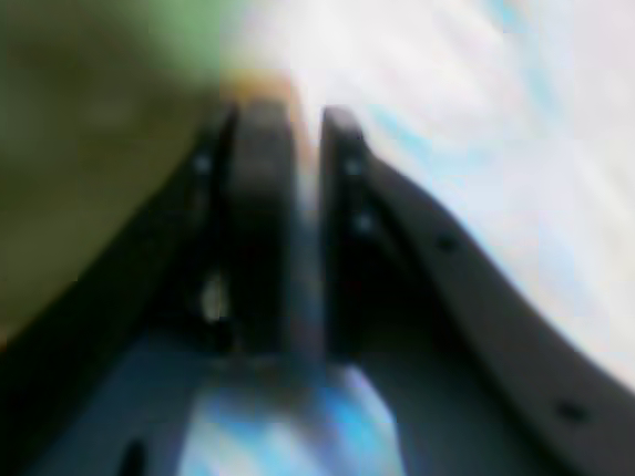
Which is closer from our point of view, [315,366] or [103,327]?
[103,327]

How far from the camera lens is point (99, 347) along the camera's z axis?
65 millimetres

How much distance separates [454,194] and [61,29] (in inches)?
3.29

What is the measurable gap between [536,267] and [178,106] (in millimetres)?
79

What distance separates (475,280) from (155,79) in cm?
7.3

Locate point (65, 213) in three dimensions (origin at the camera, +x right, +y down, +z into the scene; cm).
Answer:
(-5.0, -0.5, 11.8)

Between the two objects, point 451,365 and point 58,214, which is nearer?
point 451,365

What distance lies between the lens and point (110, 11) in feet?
0.366

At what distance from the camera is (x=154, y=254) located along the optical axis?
0.080m

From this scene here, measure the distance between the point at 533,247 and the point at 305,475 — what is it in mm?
66

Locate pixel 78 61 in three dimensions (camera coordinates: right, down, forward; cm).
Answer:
(-4.7, -3.4, 11.3)

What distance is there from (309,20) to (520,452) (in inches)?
3.36

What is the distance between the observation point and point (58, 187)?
0.385ft

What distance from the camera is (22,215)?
118mm

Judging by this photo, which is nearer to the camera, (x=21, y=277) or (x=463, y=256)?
(x=463, y=256)

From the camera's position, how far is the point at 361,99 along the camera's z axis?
0.383 feet

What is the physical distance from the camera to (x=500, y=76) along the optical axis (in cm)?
11.9

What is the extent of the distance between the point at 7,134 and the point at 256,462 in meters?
0.083

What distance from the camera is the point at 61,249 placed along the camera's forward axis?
11.9cm

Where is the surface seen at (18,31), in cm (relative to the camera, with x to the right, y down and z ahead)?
(-5.8, -4.0, 11.1)

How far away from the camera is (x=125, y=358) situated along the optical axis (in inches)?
2.57
